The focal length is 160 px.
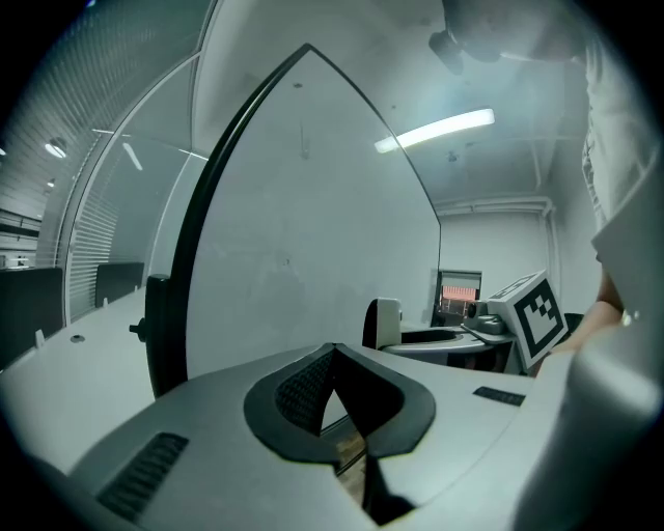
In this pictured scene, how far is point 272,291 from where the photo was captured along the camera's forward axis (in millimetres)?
187

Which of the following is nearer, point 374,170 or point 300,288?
point 300,288

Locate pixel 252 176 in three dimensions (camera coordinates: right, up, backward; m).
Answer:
(-0.095, 0.106, -0.159)

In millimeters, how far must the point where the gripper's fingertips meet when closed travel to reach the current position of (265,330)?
120

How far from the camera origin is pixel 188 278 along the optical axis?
120 mm

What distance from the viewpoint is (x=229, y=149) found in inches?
5.32

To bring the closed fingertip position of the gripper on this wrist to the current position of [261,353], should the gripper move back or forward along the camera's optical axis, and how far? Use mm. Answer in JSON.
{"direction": "forward", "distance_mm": 67}

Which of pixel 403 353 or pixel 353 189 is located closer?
pixel 403 353

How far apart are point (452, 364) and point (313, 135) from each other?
1.151ft

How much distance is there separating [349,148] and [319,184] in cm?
13.2

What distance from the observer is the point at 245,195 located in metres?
0.156

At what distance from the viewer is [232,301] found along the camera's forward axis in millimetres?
154

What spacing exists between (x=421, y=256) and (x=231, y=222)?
0.690 metres

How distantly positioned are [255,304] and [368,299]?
0.243 meters

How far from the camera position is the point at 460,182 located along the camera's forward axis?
193.9cm

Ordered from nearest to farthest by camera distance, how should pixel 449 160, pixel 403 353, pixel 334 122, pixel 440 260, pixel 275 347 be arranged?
1. pixel 403 353
2. pixel 275 347
3. pixel 334 122
4. pixel 449 160
5. pixel 440 260

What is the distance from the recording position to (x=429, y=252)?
73.1 centimetres

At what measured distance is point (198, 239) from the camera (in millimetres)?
126

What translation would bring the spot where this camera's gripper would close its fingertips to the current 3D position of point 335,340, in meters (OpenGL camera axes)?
(-0.002, -0.084, -0.162)

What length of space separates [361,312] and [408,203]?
42.4 centimetres

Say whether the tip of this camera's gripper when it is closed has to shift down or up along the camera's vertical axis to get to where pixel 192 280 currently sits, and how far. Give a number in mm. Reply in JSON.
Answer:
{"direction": "up", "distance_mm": 39}

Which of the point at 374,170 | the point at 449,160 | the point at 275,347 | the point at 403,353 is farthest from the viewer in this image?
the point at 449,160

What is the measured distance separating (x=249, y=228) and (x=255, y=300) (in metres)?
0.084

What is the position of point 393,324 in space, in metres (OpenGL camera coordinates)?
(0.062, -0.059, -0.149)

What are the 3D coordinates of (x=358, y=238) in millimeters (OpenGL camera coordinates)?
(51, 56, -305)

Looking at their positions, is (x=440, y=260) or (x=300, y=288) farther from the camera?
(x=440, y=260)

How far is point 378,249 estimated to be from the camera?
1.186ft
